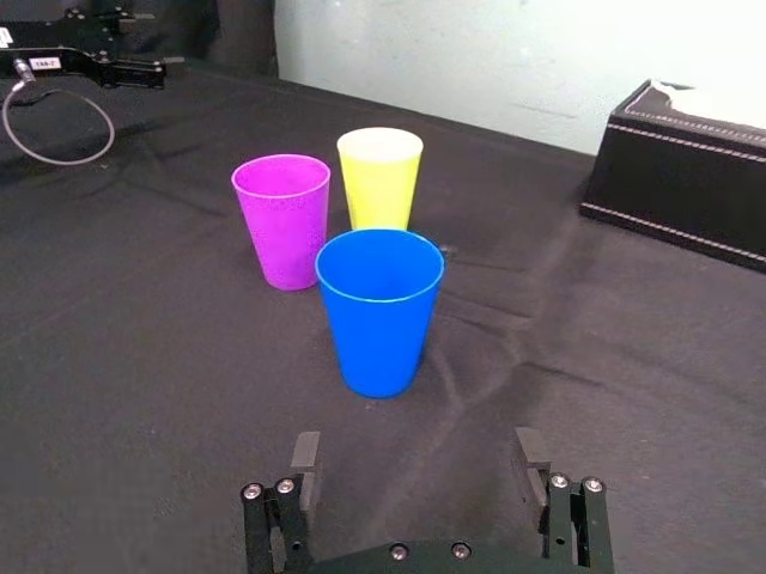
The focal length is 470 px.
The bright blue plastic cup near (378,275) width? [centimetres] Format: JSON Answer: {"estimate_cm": 5.5}
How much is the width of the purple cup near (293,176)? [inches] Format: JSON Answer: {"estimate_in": 2.0}
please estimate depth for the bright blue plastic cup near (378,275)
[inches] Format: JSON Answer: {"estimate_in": 10.9}
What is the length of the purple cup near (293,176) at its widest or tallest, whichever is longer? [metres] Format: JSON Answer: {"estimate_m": 0.095}
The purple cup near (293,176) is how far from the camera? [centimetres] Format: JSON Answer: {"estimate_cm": 34.0}
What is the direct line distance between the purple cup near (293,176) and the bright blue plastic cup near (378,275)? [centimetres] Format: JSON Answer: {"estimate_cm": 11.5}
